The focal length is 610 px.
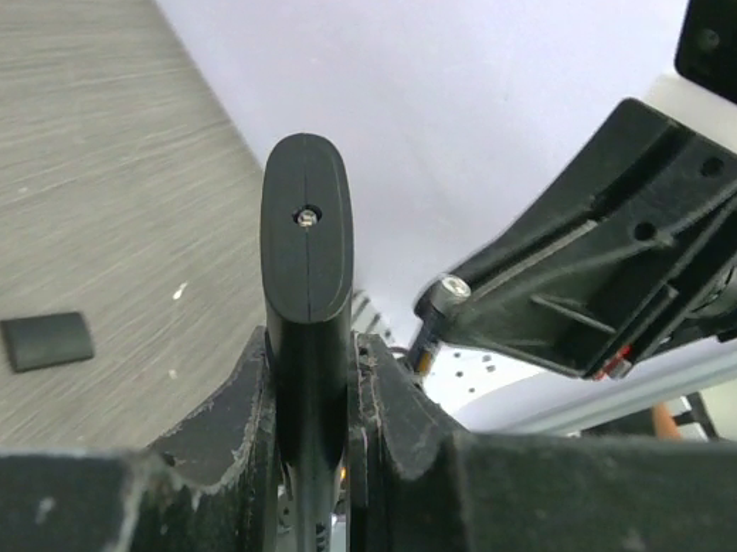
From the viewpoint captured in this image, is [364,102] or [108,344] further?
[364,102]

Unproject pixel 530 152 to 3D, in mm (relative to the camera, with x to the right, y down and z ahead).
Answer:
(201, -155, 771)

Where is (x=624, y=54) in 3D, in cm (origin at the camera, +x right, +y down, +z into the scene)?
(29.4, -25.6, 71.4)

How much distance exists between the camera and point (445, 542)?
3.6 centimetres

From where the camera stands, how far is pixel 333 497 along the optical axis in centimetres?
12.6

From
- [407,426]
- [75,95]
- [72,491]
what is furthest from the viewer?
[75,95]

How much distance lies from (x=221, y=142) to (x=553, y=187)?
1.975ft

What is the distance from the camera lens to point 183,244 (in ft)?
2.024

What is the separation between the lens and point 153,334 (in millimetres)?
529

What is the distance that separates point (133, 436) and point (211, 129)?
429 mm

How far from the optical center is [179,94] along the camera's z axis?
2.409 ft

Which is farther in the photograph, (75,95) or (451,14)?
(451,14)

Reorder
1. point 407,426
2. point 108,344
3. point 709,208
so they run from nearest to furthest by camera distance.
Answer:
point 407,426
point 709,208
point 108,344

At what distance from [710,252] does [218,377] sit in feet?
1.460

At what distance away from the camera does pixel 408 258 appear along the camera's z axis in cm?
86.3

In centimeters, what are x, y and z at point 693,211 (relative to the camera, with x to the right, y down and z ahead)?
(11.2, -2.2, 21.7)

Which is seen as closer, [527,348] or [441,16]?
[527,348]

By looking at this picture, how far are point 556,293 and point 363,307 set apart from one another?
0.650 meters

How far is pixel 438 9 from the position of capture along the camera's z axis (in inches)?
29.14

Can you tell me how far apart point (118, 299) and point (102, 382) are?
0.079m

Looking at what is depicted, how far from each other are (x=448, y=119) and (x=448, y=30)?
0.107 meters

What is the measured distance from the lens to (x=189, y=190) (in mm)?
663

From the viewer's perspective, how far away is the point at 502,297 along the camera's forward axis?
0.211m
